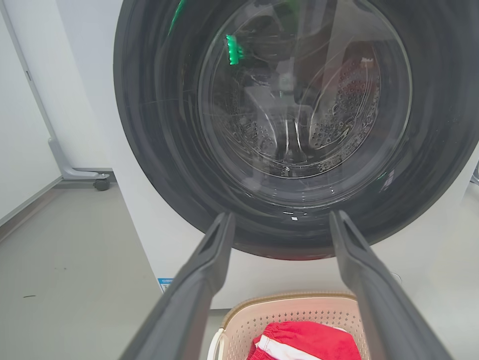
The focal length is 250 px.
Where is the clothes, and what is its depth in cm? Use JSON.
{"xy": [308, 339], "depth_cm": 37.8}
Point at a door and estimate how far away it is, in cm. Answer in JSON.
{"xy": [157, 125], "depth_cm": 29.5}
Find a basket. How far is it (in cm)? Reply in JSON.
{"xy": [287, 304], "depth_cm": 41.5}
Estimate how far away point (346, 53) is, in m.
0.308
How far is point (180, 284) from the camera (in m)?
0.067
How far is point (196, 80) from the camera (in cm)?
30.5
